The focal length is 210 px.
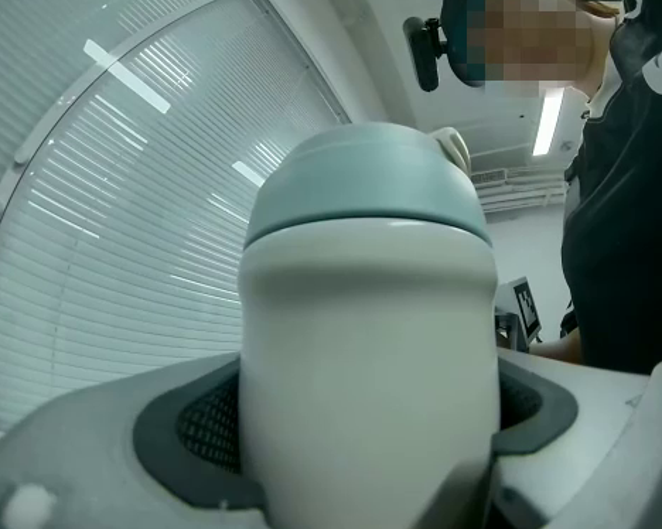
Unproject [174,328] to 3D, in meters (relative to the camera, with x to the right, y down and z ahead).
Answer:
(-0.358, 0.149, 0.436)

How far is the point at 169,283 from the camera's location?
1.429 ft

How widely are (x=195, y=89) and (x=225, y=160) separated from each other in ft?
0.759

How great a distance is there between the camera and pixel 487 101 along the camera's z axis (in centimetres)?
152.9

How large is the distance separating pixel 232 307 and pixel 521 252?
3.383 m

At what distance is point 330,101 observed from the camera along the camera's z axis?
3.585ft

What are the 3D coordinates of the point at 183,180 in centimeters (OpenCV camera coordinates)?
(-37.2, -20.1, 46.3)

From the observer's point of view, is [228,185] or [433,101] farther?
[433,101]

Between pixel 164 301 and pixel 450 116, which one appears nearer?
pixel 164 301

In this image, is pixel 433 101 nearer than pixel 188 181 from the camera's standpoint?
No

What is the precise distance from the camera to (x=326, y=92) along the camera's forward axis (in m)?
1.060

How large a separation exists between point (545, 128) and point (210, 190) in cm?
262.4

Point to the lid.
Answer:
(368, 183)

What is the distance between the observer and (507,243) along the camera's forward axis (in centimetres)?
242.0

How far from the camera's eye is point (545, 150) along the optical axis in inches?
54.49

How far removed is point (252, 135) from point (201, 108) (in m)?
0.192

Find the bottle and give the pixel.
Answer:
(368, 371)

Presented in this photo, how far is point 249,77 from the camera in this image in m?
0.608

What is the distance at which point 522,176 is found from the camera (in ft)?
6.790
